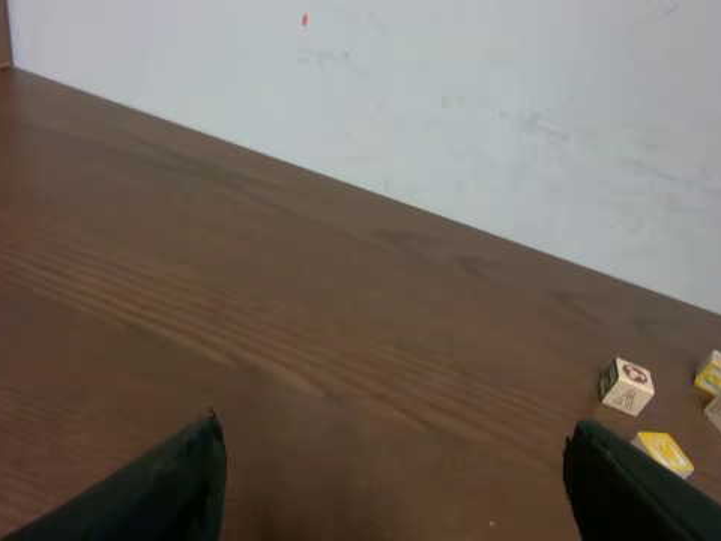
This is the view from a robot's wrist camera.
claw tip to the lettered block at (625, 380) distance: 34.7 cm
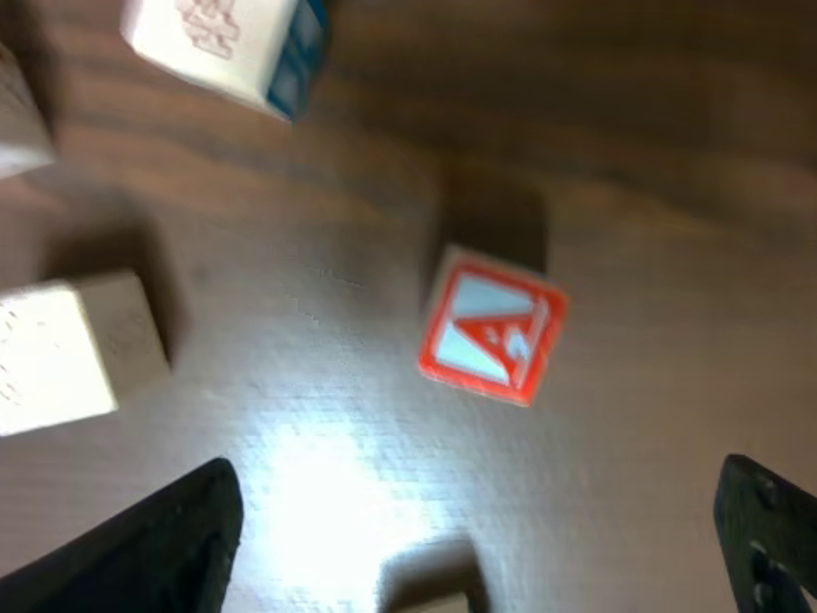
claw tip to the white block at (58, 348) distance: 10.4 cm
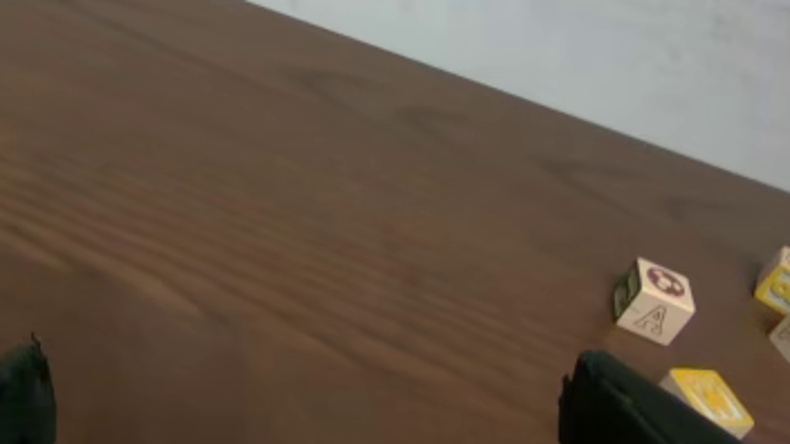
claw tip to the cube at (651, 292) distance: 35.2 cm
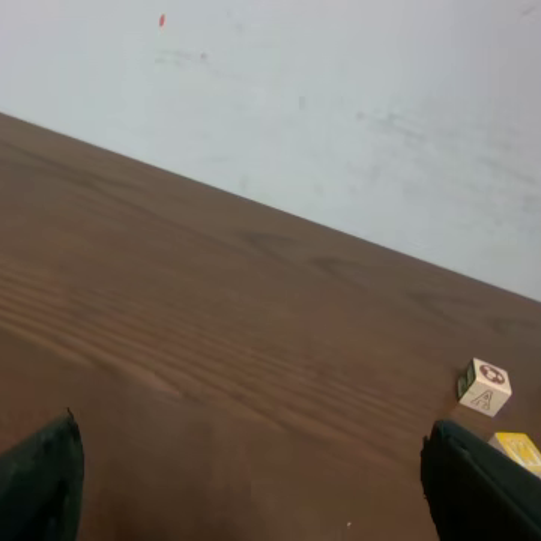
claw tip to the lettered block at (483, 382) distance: 34.6 cm
